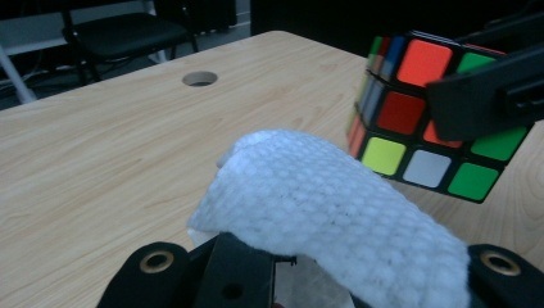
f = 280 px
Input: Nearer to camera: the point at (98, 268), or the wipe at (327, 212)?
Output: The wipe at (327, 212).
